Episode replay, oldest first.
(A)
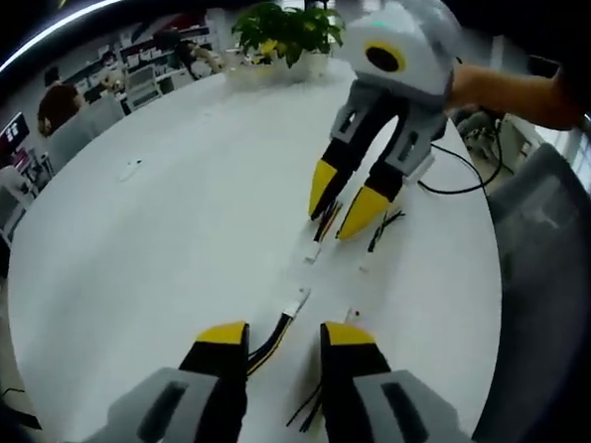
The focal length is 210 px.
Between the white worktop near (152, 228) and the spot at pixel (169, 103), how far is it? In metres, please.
0.655 metres
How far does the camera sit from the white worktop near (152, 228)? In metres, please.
0.201 metres
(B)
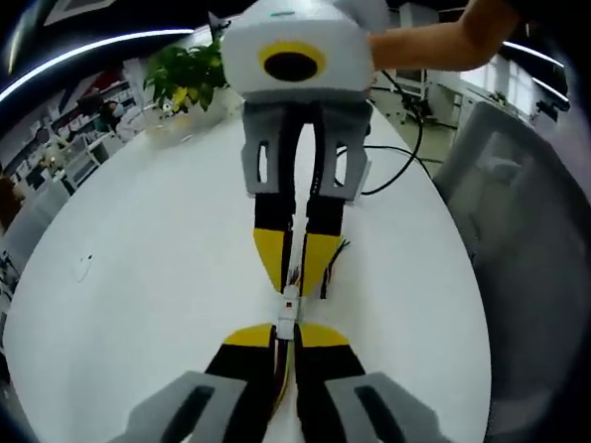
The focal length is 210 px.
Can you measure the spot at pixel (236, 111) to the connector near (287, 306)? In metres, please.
0.686 metres
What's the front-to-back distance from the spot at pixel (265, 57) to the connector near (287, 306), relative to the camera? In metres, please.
0.059 metres
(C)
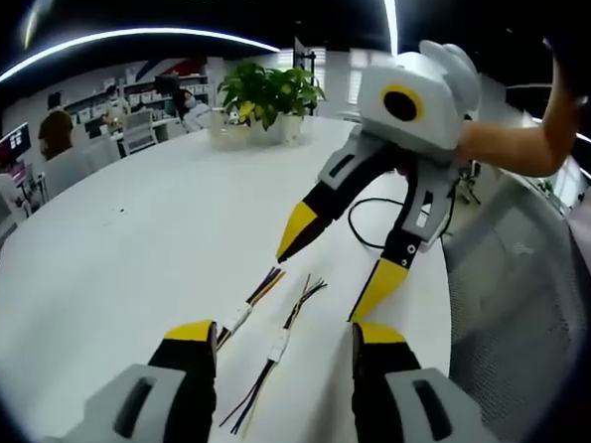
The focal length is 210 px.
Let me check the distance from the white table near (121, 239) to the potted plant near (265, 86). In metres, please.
0.619 metres
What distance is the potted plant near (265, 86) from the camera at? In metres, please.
0.596 metres
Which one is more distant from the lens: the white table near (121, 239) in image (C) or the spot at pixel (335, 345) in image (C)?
the white table near (121, 239) in image (C)
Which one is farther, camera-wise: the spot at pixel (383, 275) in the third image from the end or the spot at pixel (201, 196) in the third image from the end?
the spot at pixel (201, 196) in the third image from the end
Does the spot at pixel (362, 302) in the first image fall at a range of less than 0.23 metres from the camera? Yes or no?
yes
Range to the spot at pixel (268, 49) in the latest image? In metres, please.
4.404 metres
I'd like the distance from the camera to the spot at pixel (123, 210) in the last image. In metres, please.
0.336 metres
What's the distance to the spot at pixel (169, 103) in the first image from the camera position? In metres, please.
0.579 metres
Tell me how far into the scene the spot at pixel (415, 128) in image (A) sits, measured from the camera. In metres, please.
0.126 metres
